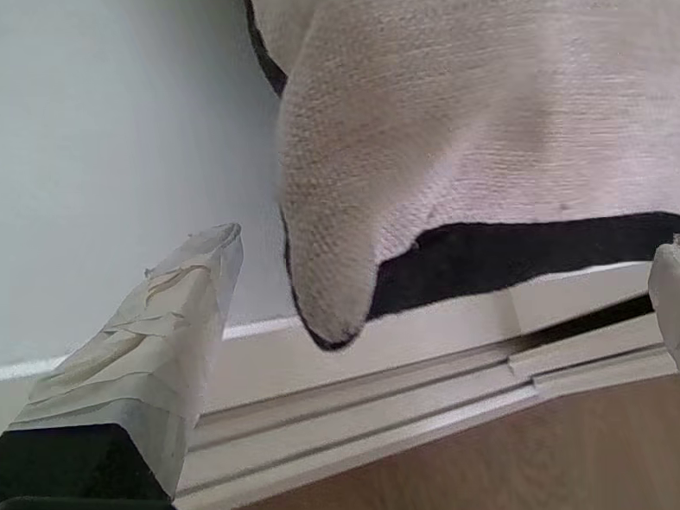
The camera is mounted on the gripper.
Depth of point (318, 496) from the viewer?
26.8 inches
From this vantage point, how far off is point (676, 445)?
40.5 inches
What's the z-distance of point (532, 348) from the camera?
28.9 inches
